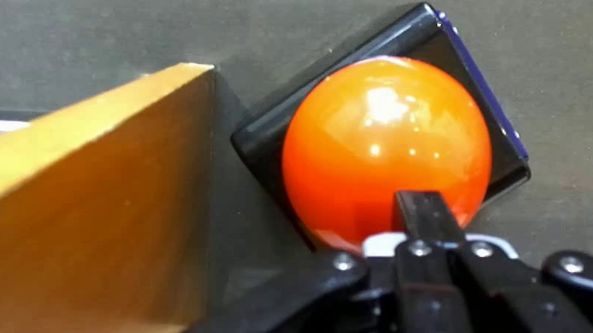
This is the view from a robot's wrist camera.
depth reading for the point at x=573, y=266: 11.6 centimetres
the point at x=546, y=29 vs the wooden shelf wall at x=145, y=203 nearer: the wooden shelf wall at x=145, y=203
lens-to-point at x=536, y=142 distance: 31.9 centimetres
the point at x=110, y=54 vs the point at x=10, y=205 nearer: the point at x=10, y=205
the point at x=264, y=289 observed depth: 11.1 centimetres
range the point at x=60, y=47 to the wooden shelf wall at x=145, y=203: 17.8 centimetres
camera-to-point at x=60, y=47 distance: 31.2 centimetres
